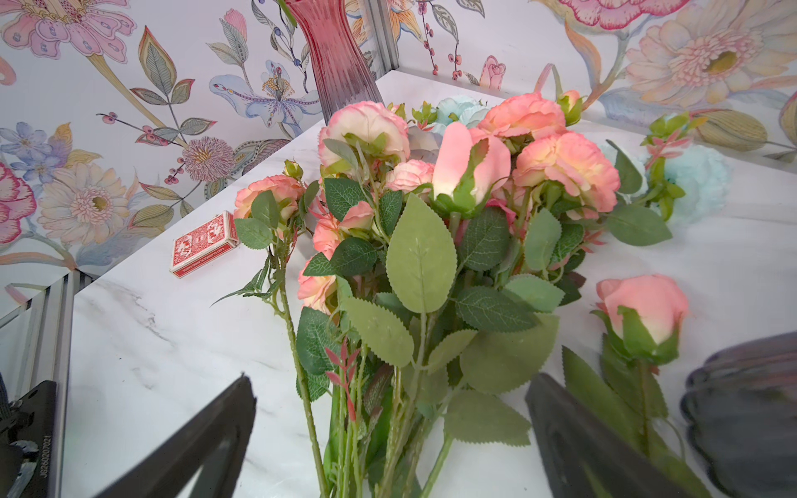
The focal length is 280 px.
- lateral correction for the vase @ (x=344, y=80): Left.
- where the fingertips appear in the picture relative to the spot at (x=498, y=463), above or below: Above.
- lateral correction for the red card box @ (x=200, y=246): Left.
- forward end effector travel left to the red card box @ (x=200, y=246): 29.4 cm.
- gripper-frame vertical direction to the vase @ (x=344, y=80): Up.
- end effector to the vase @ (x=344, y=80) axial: 36.5 cm.
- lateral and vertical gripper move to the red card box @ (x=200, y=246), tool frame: Left: 27.8 cm; down: 10.2 cm.
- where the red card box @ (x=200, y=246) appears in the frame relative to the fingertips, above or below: Above.
